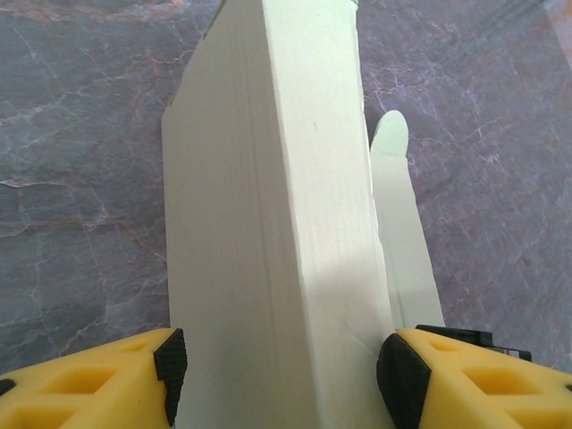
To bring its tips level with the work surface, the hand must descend 7.5 centimeters.
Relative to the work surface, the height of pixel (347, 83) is 9.6 centimeters.
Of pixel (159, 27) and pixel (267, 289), pixel (159, 27) is lower.
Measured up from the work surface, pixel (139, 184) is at 0.0 centimeters.
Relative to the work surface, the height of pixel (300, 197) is 9.5 centimeters.
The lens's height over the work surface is 16.0 centimeters.
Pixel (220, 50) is 6.8 centimeters above the work surface.
